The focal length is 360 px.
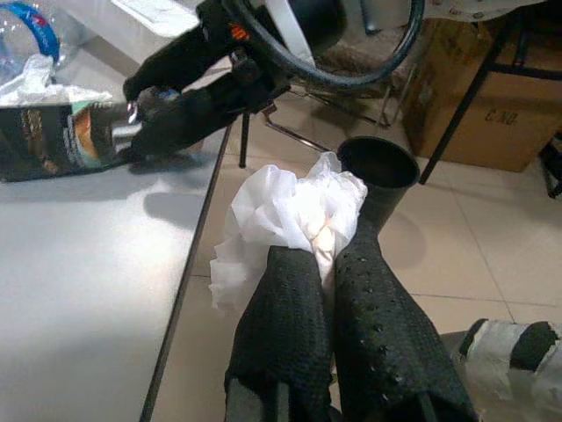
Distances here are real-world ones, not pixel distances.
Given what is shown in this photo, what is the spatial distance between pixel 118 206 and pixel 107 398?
0.105m

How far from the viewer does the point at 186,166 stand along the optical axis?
0.236m

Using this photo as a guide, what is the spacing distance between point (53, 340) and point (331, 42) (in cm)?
19.5

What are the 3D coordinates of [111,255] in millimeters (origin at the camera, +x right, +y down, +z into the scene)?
(-92, 23, 188)

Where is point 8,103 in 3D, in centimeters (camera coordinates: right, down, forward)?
(-17.0, -6.7, 21.7)

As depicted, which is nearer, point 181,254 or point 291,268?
point 291,268

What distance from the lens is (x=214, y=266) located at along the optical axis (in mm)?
107

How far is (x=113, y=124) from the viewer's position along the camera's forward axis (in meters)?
0.207

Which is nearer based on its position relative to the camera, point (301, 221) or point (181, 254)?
point (301, 221)

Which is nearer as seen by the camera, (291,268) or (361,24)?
(291,268)

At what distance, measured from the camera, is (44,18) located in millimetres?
261

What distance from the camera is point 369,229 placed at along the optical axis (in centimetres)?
8.8

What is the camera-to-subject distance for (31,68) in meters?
0.241

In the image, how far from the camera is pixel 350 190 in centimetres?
10.0

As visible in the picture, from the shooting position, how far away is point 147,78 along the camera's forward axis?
8.59 inches

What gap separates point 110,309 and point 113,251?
3.4cm

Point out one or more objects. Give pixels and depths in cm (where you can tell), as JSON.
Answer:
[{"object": "cardboard box", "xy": [479, 106]}, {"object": "crumpled white tissue", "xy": [294, 212], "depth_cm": 8.7}]

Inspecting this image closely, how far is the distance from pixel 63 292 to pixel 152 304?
4.2cm
